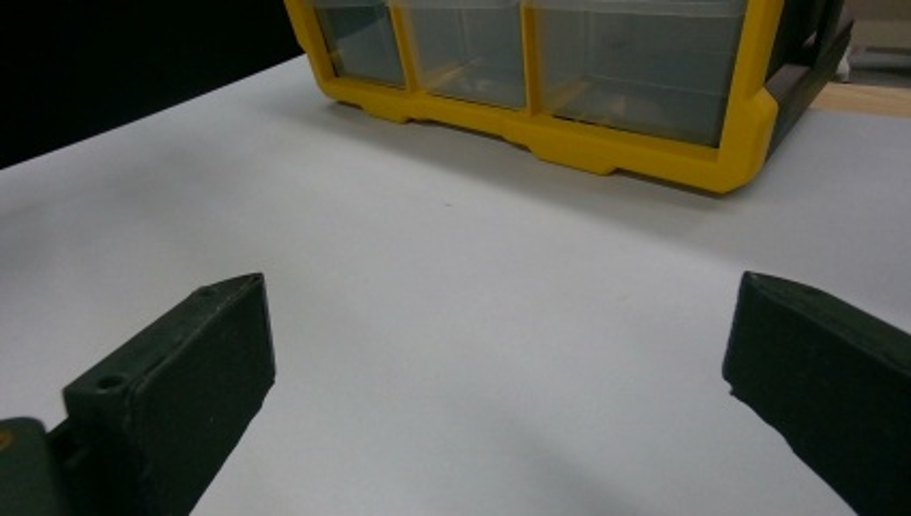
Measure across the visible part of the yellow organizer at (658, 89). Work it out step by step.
Real size ~ 38.2 cm
Edges: (327, 96), (813, 96)
Size in pixels = 813 - 327 = 486 px
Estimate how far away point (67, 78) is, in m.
0.653
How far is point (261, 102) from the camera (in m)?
0.524
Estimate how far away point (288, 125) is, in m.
0.444
